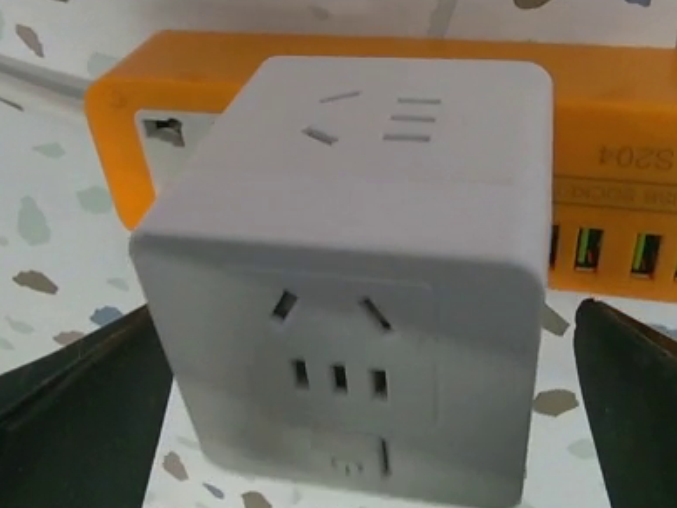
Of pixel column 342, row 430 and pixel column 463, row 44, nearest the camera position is pixel column 342, row 430.
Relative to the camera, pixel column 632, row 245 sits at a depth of 14 cm.
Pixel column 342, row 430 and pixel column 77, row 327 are 19 cm apart.
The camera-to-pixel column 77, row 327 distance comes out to 28 cm.
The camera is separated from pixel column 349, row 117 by 11 cm.
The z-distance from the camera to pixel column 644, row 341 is 11 cm.
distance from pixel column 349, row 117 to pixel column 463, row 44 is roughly 6 cm
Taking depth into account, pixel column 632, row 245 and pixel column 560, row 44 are 5 cm apart.
